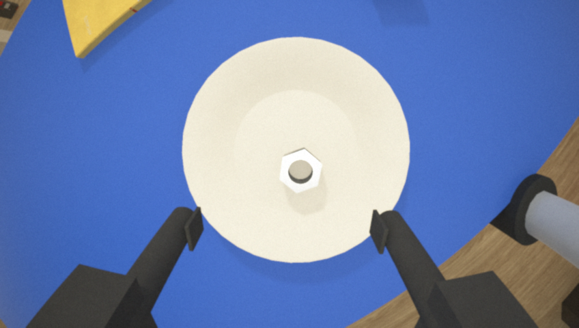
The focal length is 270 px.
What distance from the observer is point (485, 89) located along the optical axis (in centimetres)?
21.8

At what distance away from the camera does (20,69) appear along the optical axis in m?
0.226

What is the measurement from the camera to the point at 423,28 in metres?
0.211

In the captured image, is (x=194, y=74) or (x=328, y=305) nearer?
(x=194, y=74)

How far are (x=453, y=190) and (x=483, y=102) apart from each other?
0.098 m

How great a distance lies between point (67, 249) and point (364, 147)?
40.5 cm

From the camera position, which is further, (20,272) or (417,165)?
(20,272)

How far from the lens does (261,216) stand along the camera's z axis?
241 mm

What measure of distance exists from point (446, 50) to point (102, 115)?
1.183ft

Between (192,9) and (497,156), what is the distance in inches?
13.73

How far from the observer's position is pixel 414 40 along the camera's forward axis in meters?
0.214

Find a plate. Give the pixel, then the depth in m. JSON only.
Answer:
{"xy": [283, 119], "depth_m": 0.228}

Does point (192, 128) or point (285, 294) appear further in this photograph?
point (285, 294)

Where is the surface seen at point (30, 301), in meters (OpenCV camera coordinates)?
(-0.534, 0.282, 0.310)

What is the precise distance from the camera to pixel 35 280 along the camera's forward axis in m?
0.295

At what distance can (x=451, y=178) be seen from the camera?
0.777ft

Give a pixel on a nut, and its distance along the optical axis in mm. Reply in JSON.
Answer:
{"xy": [300, 182], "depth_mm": 225}

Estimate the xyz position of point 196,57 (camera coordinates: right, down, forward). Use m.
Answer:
(-0.086, -0.098, 0.224)

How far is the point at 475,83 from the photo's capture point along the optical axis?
0.218 metres
